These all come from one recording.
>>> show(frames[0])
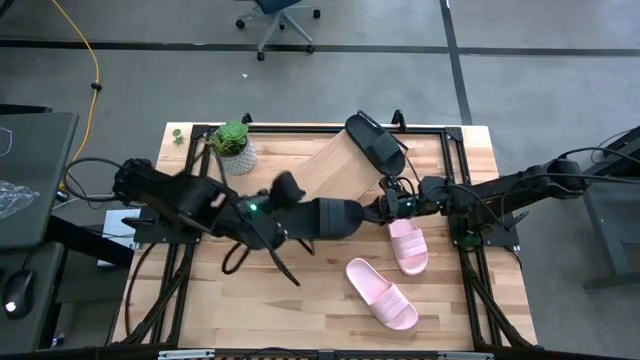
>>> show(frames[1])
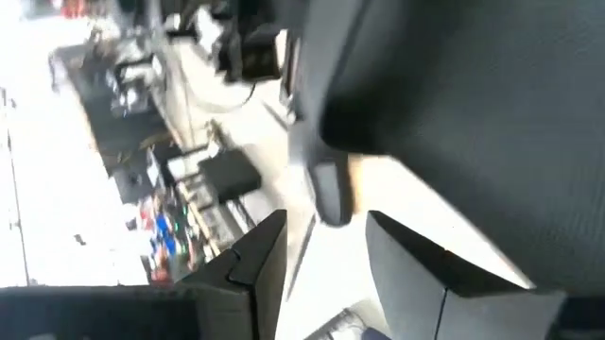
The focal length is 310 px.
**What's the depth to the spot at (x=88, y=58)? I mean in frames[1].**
about 479 centimeters

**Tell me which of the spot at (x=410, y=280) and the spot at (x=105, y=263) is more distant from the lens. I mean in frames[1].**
the spot at (x=105, y=263)

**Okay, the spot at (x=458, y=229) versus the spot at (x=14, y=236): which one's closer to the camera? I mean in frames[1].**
the spot at (x=458, y=229)

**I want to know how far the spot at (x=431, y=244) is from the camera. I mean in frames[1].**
about 8 centimeters

